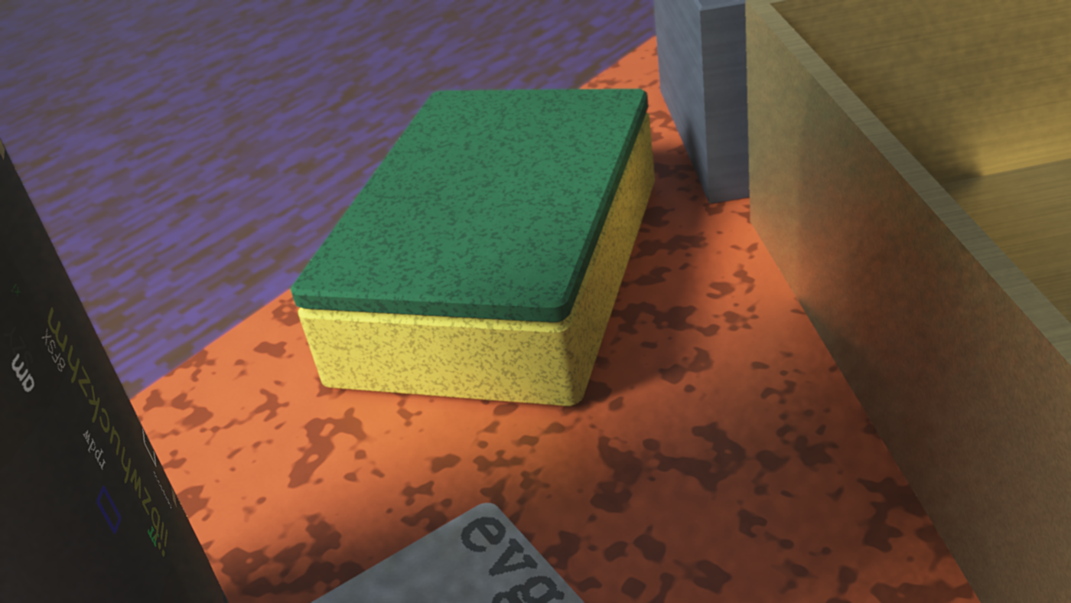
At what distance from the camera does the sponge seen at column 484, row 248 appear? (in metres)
0.256
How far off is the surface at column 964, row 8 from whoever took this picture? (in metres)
0.273
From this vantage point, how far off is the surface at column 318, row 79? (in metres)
2.188
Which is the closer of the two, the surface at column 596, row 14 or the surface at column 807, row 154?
surface at column 807, row 154
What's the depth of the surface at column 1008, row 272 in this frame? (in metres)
0.166
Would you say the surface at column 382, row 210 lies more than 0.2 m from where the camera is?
Yes
